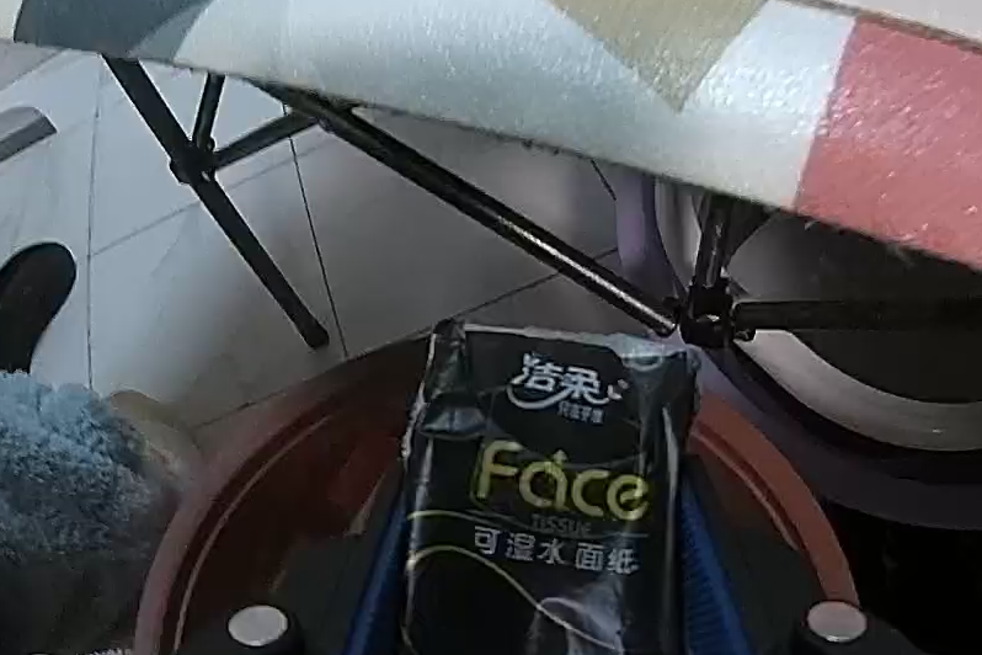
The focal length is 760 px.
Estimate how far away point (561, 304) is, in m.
0.70
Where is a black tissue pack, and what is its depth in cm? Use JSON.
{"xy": [540, 621], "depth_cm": 9.4}
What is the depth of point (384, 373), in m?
0.29
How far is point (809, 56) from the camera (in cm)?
13.2
